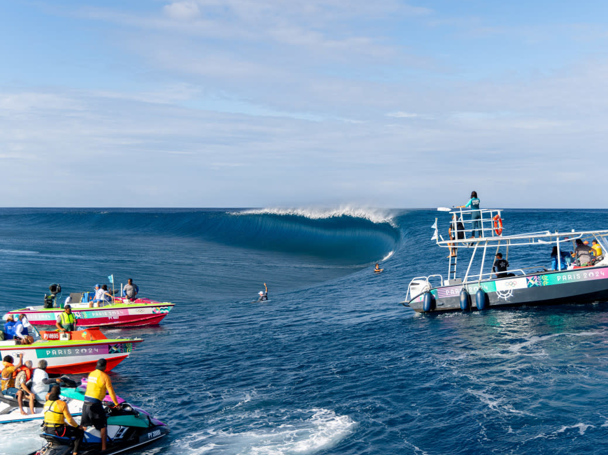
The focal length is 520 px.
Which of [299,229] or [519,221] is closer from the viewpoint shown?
[519,221]

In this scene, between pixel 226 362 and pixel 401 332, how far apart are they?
23.8 feet

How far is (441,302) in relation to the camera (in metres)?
23.8

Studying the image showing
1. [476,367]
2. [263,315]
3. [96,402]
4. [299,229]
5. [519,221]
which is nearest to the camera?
[96,402]

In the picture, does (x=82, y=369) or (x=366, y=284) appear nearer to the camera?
(x=82, y=369)

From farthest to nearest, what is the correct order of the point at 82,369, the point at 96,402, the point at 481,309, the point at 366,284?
the point at 366,284, the point at 481,309, the point at 82,369, the point at 96,402

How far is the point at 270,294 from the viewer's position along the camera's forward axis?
36237 mm

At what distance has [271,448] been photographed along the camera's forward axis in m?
11.9

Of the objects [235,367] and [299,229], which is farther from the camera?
[299,229]

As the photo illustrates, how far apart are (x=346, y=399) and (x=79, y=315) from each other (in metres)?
17.4

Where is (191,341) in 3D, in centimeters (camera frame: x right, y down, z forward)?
(-506, 513, 2336)

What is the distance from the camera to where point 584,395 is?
13.0 m

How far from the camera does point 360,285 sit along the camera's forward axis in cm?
3523

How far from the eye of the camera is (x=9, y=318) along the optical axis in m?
21.0

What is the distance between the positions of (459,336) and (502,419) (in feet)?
24.4

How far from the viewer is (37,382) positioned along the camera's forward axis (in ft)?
47.7

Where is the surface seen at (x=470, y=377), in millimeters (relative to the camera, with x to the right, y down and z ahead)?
(4978, 4474, 15228)

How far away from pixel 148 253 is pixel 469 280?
42.6 meters

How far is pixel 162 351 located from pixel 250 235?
55.7 metres

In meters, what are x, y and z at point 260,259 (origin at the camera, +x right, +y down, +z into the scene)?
(-4.83, 3.57, 57.25)

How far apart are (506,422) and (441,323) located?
32.6 feet

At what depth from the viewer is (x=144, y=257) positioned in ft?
182

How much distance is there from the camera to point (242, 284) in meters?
41.5
